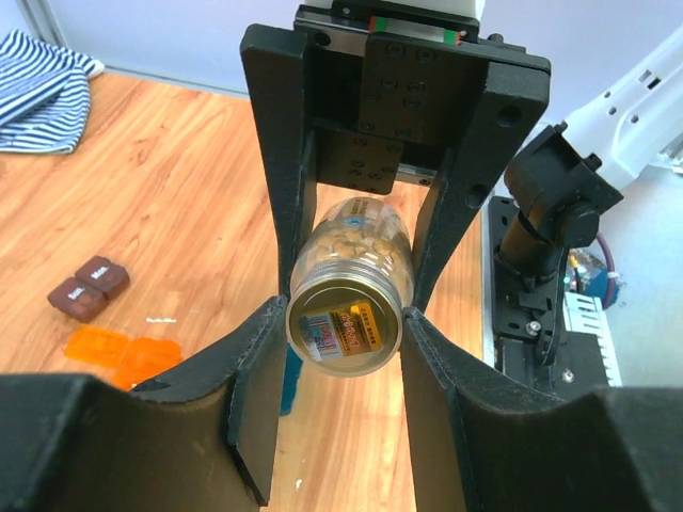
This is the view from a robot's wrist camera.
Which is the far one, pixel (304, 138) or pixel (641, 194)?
Pixel (641, 194), it's more distant.
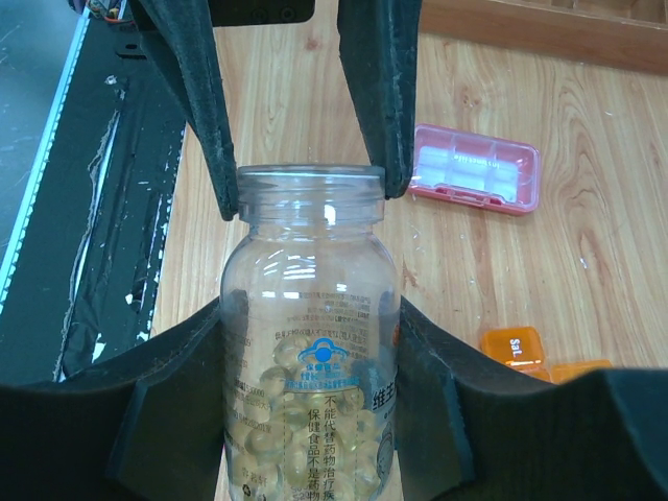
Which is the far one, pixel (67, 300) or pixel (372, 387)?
Pixel (67, 300), it's more distant.
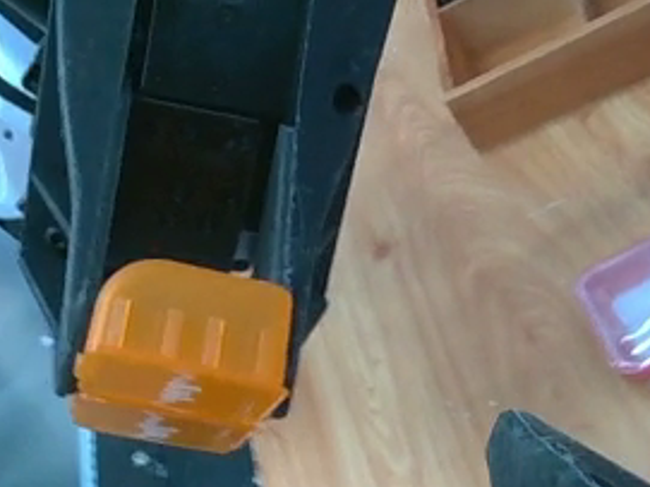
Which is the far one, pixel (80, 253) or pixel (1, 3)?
Pixel (1, 3), it's more distant.
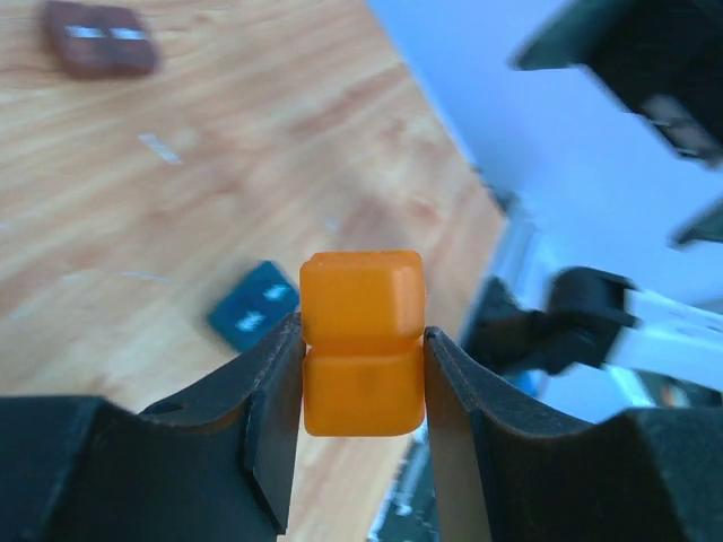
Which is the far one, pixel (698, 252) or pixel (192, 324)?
Pixel (698, 252), it's more distant.
